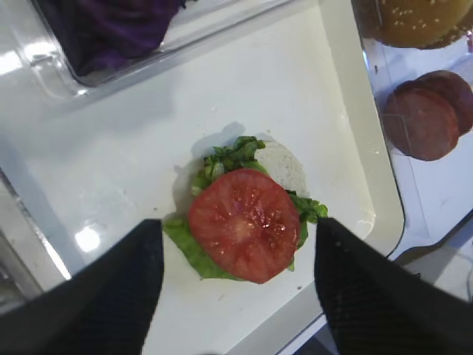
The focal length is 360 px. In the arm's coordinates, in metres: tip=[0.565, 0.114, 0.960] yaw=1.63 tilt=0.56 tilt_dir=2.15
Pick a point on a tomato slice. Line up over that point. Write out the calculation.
Tomato slice: pixel (244, 225)
Going straight down, the gripper lands at: (143, 186)
Error right in the picture ~ 0.055 m
Error up in the picture ~ -0.025 m
Picture right, in the arm's axes = (cos(yaw), sin(yaw)) = (cos(1.63), sin(1.63)) = (-0.059, 0.998)
Picture up, in the arm's axes = (-sin(yaw), cos(yaw)) = (-0.998, -0.059)
Move = error right * picture right + error up * picture up = 0.055 * (-0.059, 0.998) + (-0.025) * (-0.998, -0.059) = (0.022, 0.056) m
Goal = tip + move = (0.565, 0.114) + (0.022, 0.056) = (0.587, 0.170) m
Distance to move = sqrt(0.022**2 + 0.056**2) = 0.060 m
Lined up before the move (within 0.02 m)? 0.060 >= 0.02, so no
